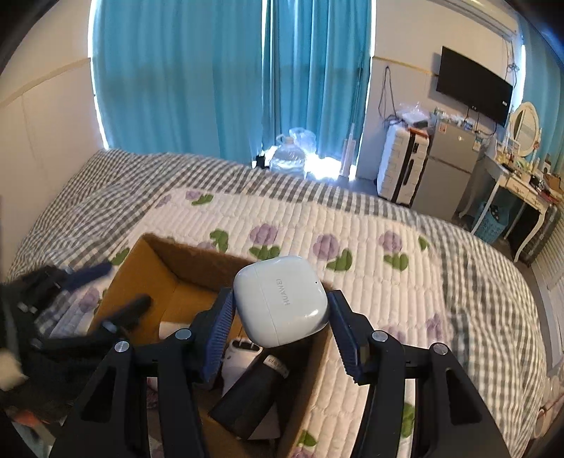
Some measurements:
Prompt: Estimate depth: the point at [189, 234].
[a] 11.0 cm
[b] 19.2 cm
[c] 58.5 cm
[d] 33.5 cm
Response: [d] 33.5 cm

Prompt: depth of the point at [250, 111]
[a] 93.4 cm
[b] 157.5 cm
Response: [b] 157.5 cm

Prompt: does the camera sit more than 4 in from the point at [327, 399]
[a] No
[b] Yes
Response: [b] Yes

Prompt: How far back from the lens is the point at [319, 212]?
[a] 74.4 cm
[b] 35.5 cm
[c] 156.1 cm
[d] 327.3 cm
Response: [b] 35.5 cm

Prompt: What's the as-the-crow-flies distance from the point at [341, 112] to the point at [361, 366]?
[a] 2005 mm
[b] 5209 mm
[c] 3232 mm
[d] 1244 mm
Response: [a] 2005 mm

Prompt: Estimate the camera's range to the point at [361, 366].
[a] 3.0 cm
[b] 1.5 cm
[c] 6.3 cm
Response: [c] 6.3 cm

